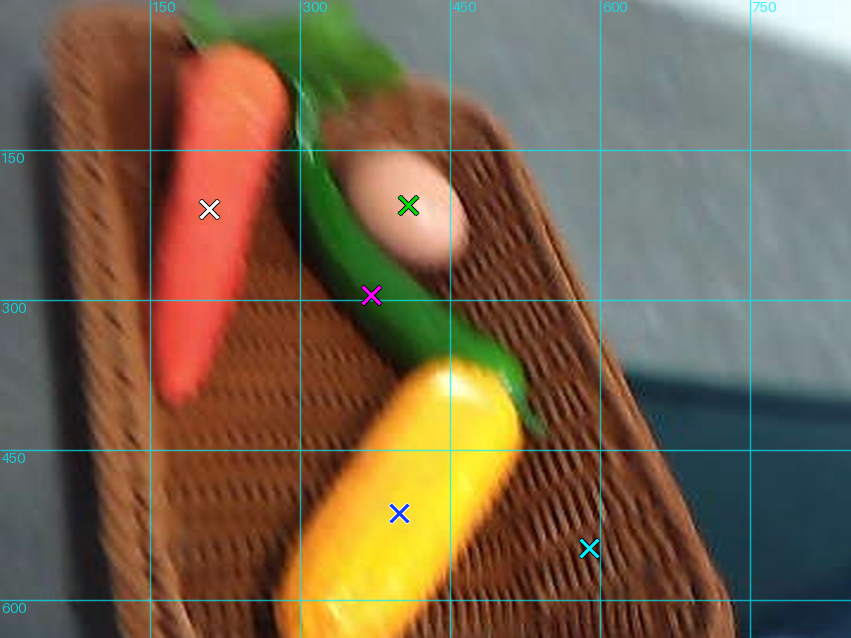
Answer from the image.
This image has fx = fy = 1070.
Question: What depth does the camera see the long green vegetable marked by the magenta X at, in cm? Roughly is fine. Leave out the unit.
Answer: 42

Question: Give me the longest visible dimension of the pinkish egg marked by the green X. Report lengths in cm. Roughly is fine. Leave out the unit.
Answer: 6

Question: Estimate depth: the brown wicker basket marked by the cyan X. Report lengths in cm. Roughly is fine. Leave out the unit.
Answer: 39

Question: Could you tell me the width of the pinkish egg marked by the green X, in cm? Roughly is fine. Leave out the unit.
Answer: 4

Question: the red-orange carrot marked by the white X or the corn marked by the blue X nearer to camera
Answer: corn

